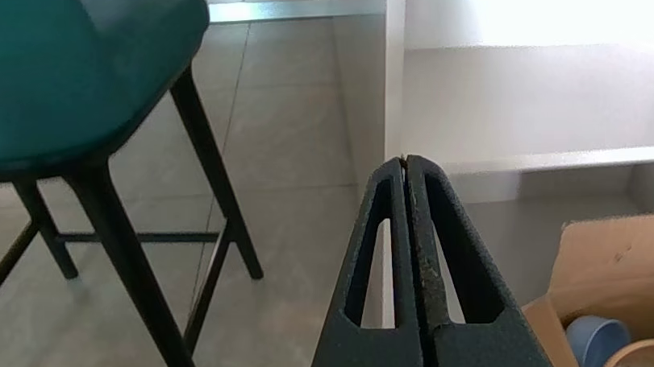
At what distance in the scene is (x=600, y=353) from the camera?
710 mm

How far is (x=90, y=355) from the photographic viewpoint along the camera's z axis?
100.4 cm

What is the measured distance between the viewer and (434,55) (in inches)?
33.58

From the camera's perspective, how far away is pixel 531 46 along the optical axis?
0.864 metres

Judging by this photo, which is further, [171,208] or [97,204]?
[171,208]

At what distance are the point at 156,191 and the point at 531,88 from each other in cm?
103.2

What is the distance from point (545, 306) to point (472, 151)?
27.6 cm

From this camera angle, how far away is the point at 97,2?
63.6 cm

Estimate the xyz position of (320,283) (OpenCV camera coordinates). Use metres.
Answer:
(-0.009, 0.213, 1.109)

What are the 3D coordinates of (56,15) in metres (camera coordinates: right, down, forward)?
(-0.220, -0.138, 0.443)

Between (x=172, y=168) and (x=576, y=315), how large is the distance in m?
1.127

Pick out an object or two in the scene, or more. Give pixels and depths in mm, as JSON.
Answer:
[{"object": "white shelves", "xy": [603, 140], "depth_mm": 620}]

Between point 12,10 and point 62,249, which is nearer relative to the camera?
point 12,10

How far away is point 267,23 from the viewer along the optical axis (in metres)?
2.342

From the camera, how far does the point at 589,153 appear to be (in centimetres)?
59.9

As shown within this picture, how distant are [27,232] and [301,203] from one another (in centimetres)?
59.9

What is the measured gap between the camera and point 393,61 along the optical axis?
1.722 feet

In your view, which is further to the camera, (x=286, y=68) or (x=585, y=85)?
(x=286, y=68)
